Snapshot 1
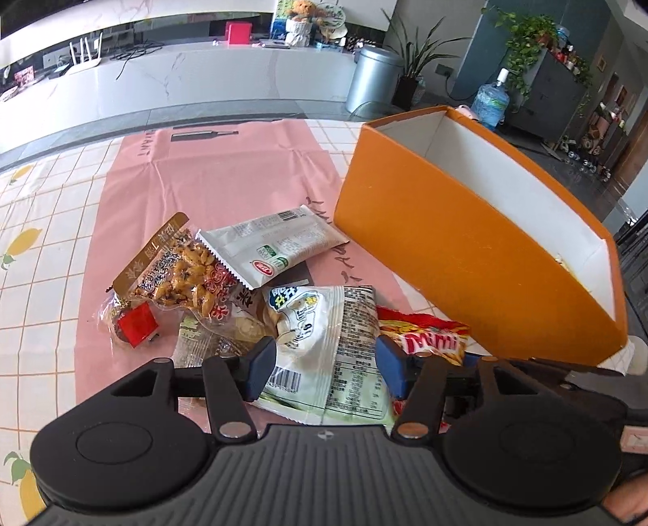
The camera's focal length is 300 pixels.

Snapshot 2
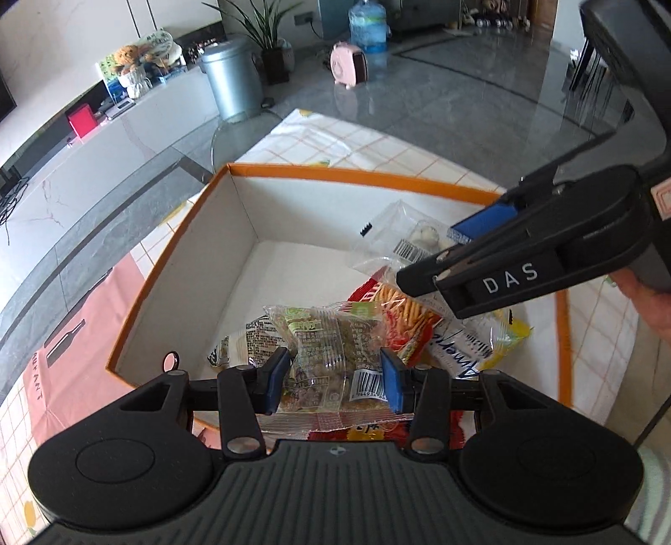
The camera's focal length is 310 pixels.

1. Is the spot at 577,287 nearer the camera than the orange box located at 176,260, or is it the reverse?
the orange box located at 176,260
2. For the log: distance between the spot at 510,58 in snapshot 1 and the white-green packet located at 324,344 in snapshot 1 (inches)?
113.0 inches
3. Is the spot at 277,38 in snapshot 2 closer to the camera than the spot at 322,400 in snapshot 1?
no
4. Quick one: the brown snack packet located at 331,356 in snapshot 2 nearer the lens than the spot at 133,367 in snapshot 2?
yes
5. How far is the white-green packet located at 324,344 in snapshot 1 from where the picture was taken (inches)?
7.0 inches
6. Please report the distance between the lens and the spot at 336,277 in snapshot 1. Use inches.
10.6 inches
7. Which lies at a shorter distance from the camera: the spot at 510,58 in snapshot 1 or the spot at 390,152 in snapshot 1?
the spot at 390,152 in snapshot 1
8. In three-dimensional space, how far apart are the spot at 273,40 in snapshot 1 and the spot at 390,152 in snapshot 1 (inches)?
65.3 inches
